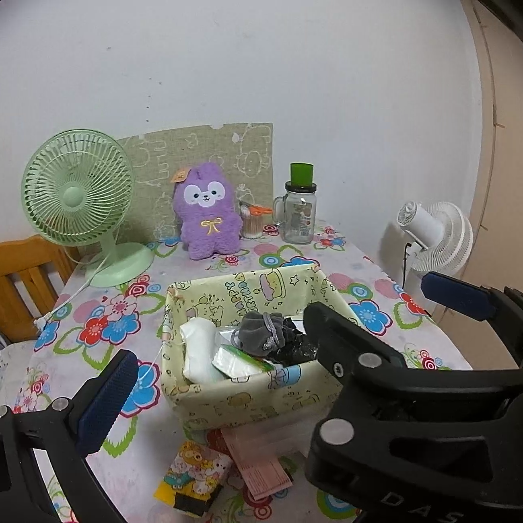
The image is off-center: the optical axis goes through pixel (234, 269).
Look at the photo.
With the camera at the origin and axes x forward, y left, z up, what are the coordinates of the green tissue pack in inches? 9.0, -0.1, -3.1
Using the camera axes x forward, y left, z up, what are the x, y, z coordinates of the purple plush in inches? 19.9, 2.5, 5.2
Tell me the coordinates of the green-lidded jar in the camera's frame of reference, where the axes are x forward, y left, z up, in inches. 20.9, -5.3, 6.0
